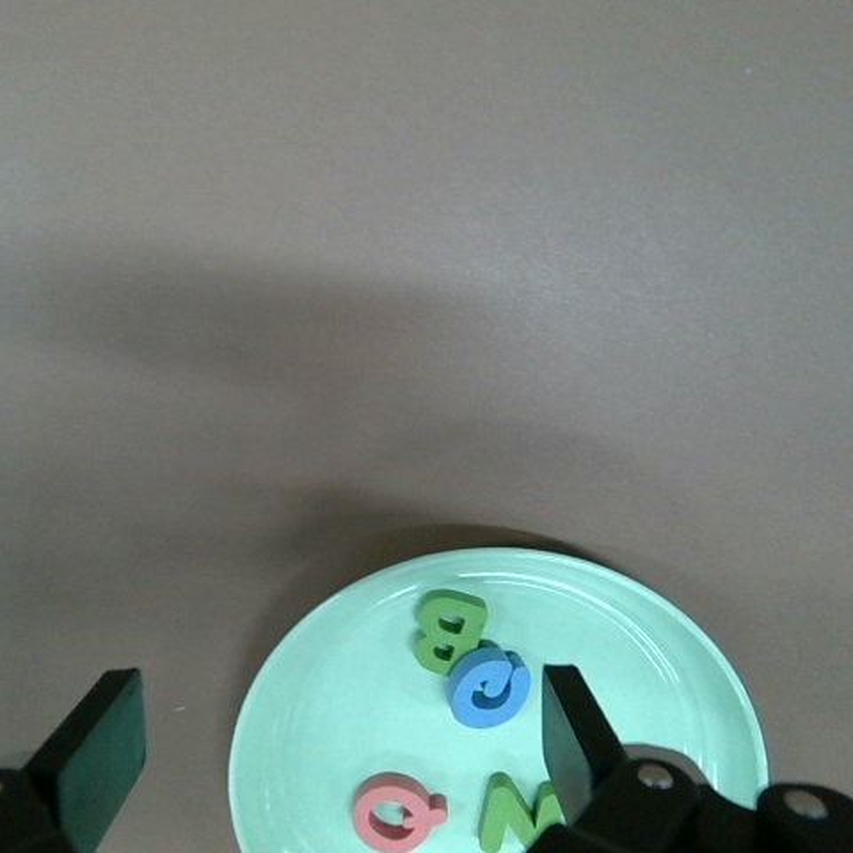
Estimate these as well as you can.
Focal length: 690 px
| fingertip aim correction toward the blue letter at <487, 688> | right: 0.05 metres / down: 0.05 metres |
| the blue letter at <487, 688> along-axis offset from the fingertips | 0.09 metres |
